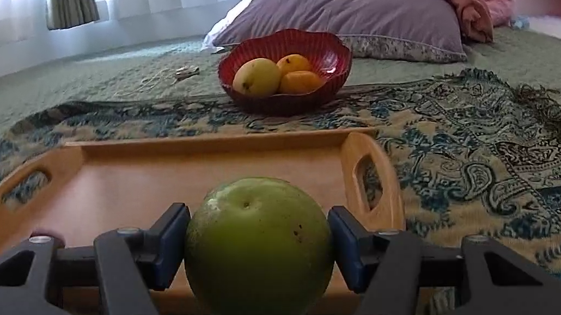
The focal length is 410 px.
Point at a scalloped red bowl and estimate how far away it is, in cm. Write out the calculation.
Pixel: (333, 53)
Endpoints: (224, 90), (352, 54)
Span in pixels = sqrt((352 - 224)^2 + (90 - 54)^2) = 133 px
Physical span: about 21.0 cm
Distance from the camera = focal length * physical span / span in pixels = 410 * 21.0 / 133 = 64.7 cm
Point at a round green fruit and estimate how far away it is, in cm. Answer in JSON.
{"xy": [259, 246], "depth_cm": 10.3}
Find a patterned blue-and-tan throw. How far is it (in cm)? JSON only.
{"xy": [537, 159], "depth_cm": 34.1}
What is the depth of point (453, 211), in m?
0.288
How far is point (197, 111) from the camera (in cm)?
62.5
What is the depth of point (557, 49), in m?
0.795
